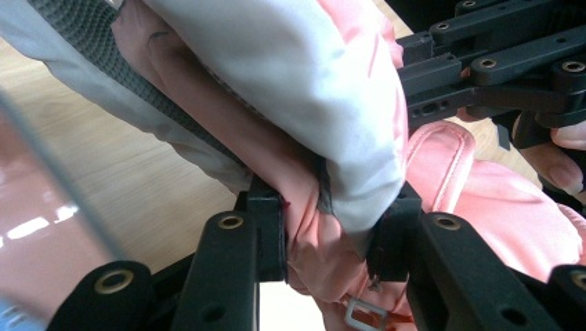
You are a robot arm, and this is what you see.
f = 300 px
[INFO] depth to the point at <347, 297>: 9.6cm.
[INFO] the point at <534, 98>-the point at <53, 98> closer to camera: The point at <534, 98>.
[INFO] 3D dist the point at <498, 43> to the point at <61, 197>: 28.0cm.
